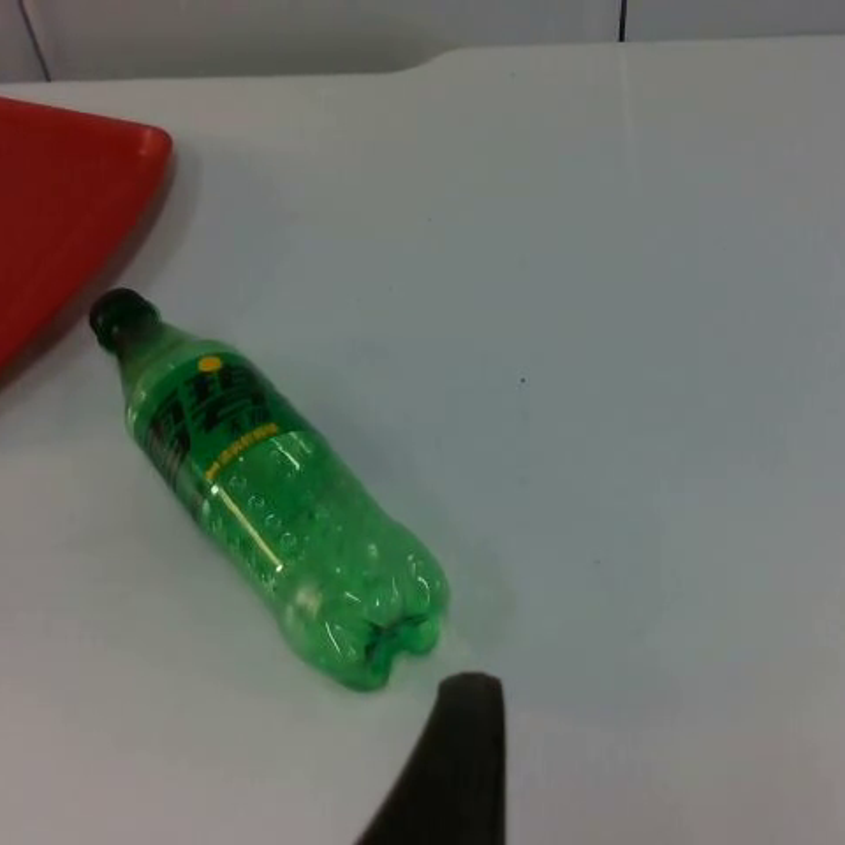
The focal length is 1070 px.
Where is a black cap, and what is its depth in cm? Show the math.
Location: (118, 308)
Edges: (94, 331), (143, 298)
Size in pixels = √((143 − 94)² + (331 − 298)²) = 59 px
Physical size ≈ 2.9 cm
Distance = focal length × physical size ÷ size in pixels = 1070 × 2.9 ÷ 59 = 52.6 cm
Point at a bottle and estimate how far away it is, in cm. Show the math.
Location: (354, 590)
Edges: (205, 529), (312, 430)
Size in pixels = √((312 − 205)² + (529 − 430)²) = 146 px
Physical size ≈ 6.0 cm
Distance = focal length × physical size ÷ size in pixels = 1070 × 6.0 ÷ 146 = 44.0 cm
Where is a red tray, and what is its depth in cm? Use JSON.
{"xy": [29, 192], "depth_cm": 63.3}
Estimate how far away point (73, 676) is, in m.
0.437
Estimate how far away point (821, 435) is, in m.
0.499
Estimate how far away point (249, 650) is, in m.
0.441
